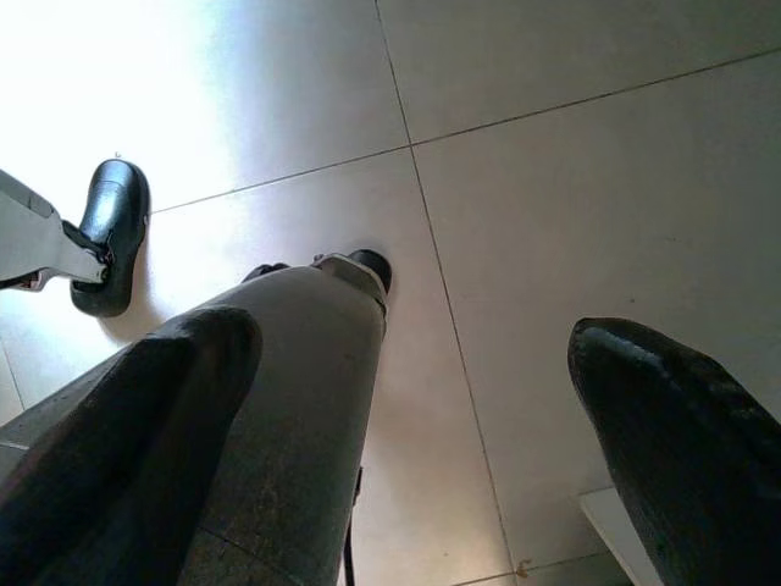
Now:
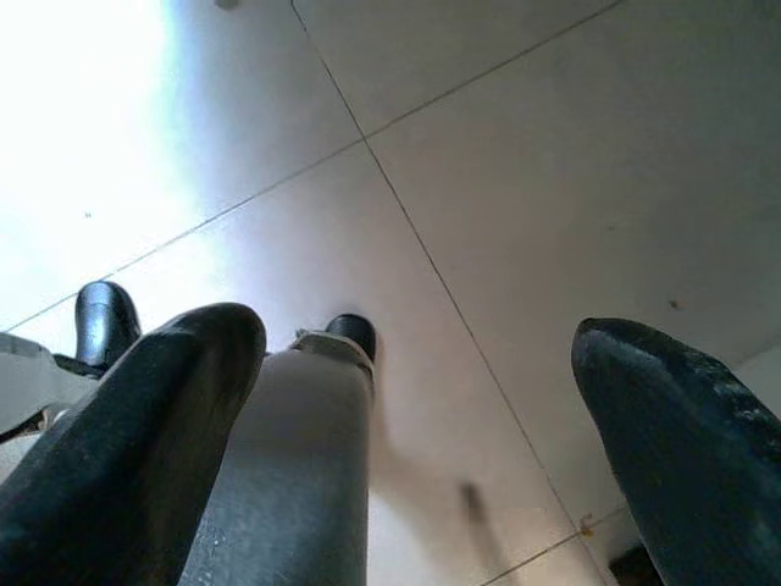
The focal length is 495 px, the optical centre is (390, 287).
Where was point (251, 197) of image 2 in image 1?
[284, 177]
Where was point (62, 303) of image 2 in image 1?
hidden
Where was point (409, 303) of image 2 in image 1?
[412, 321]
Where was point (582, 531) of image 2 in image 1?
[518, 572]
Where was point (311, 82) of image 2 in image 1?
[371, 73]
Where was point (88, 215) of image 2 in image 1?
[118, 154]
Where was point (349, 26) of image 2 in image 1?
[425, 23]
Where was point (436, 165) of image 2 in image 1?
[475, 192]
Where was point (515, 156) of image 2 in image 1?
[557, 204]
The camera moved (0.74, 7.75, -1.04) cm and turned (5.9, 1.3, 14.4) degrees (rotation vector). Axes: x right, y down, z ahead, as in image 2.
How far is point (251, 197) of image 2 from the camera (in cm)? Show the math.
Match in image 1: (284, 177)
Lens distortion: small
With the camera's turn undone = (284, 177) rotated by (-5.9, -1.3, -14.4) degrees = (256, 259)
Parallax in y = 259 - 197 = 62 px
Pixels from centre = 259 - 287 = -28 px
Depth = (focal length × move down - pixels from centre × move ahead) / parallax = (495 × 7.75 - (-28) × (-1.04)) / 62 = (3836.25 - 29.12) / 62 = 3807.13 / 62 = 61.4 cm
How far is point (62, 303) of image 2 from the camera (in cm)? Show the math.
Match in image 1: hidden, so can't triangulate
Estimated depth ≈ 61.3 cm
